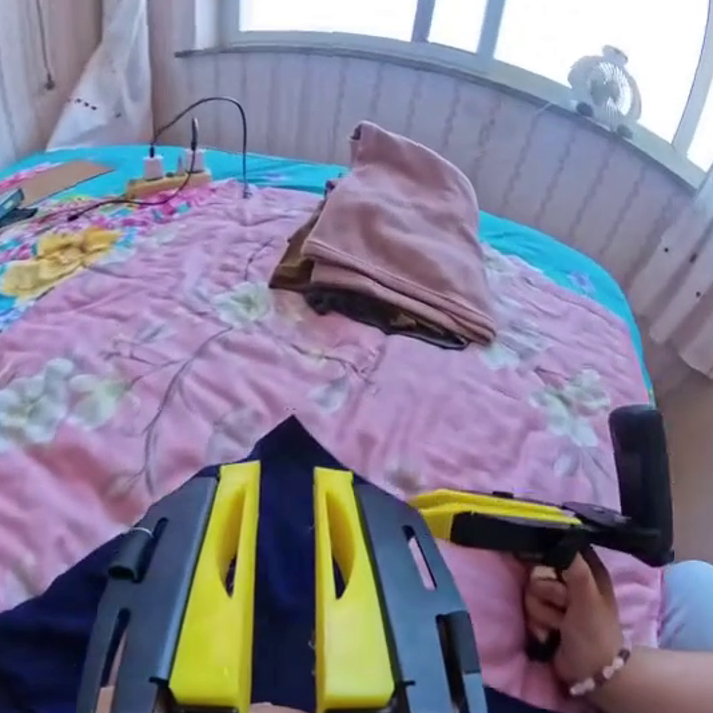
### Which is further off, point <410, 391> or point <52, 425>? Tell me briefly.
Point <410, 391> lies farther out.

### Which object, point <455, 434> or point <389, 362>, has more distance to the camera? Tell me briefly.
Probably point <389, 362>.

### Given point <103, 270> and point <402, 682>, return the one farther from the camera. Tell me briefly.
Point <103, 270> is more distant.

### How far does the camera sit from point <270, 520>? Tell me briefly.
Depth: 25.8 centimetres.

